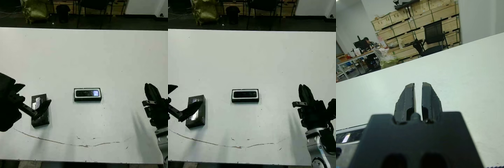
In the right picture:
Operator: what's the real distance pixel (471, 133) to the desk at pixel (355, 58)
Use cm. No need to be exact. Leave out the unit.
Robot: 404
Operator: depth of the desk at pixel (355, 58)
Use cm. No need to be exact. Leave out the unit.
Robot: 343
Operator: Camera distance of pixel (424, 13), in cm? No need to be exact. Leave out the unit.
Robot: 254
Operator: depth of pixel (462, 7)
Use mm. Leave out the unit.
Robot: 2253
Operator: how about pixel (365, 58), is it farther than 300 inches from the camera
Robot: No.
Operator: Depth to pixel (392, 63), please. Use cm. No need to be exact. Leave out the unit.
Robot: 262
